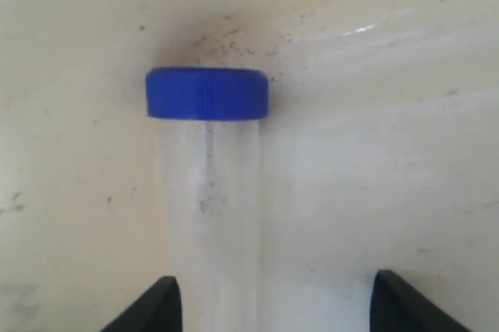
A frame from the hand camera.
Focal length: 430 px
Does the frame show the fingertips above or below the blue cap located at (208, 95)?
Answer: below
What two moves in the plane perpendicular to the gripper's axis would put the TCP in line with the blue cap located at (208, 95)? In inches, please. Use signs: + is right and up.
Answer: (-0.6, 2.3)
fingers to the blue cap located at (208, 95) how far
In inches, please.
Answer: 2.3
